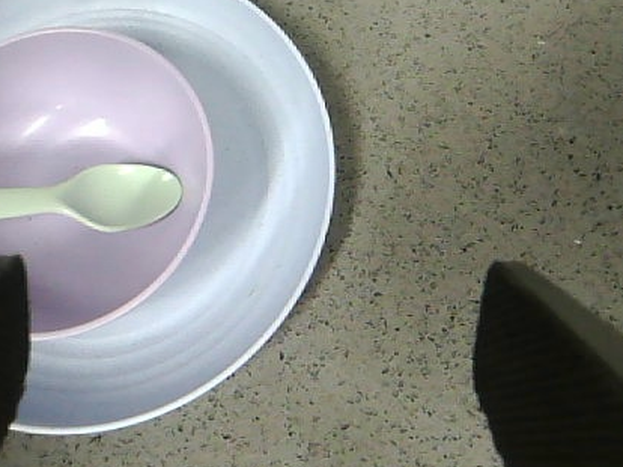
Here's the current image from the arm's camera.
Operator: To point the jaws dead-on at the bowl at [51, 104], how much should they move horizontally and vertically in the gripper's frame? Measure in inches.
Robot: Move 3.9 in left and 1.9 in down.
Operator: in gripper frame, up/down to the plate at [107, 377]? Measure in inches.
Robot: Roughly 5.4 in down.
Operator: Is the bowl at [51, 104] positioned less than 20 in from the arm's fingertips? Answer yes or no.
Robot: yes
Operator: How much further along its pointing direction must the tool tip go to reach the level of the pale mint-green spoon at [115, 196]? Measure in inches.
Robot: It's 8.1 in.
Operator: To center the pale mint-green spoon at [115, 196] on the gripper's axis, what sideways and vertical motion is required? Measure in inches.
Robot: Go 2.5 in left and 3.2 in down.
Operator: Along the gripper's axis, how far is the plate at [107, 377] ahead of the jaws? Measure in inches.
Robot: That'd be 5.9 in.
